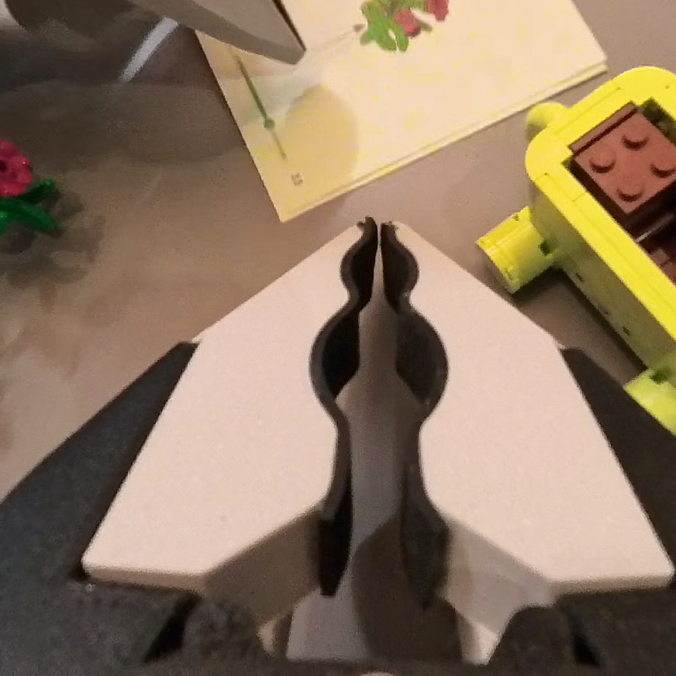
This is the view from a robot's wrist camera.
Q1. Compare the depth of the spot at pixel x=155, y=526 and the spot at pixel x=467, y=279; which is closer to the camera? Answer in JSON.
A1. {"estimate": "spot at pixel x=155, y=526"}

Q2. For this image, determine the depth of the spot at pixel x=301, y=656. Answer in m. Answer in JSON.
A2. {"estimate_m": 0.147}

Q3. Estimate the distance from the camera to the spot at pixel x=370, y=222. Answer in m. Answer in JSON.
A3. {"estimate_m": 0.134}

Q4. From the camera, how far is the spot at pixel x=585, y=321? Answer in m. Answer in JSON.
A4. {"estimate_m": 0.151}

